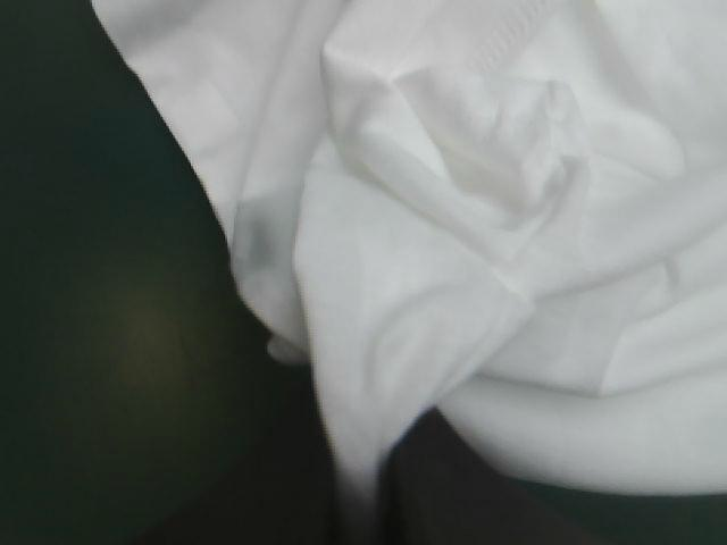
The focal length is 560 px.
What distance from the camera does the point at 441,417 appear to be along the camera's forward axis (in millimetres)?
90

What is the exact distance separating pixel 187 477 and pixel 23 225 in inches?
4.62

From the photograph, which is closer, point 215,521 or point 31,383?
point 215,521

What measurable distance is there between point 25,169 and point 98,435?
0.11 meters

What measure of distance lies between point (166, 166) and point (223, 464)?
0.12 metres

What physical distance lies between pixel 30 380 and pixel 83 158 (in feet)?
0.29

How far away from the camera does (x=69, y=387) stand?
0.22 meters

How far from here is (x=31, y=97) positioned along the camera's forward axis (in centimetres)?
21.9

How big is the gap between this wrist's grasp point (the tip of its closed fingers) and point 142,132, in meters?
0.15

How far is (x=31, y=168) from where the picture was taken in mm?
220

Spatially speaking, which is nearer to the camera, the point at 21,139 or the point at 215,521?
the point at 215,521

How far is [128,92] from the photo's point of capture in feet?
0.71

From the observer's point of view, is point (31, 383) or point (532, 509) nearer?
point (532, 509)

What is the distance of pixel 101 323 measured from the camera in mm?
221

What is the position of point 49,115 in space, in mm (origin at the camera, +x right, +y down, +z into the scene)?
(-119, -50, 219)

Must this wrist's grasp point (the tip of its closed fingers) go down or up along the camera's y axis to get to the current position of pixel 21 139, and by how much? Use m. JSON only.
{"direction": "up", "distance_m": 0.072}

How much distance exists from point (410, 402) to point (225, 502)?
0.119 feet

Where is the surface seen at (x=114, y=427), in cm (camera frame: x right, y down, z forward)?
(-9.6, 7.2, 22.1)

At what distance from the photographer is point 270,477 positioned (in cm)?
7.2

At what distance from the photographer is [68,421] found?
0.728ft

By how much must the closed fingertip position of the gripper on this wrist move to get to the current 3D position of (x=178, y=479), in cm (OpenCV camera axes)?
(-7.2, 6.0, 10.1)

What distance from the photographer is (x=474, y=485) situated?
0.232 feet

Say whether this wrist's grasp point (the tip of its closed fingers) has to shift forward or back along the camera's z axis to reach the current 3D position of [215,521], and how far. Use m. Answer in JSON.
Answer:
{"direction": "back", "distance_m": 0.058}

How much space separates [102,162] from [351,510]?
17.7 centimetres

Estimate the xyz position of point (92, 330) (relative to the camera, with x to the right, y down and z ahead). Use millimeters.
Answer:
(-104, 34, 221)
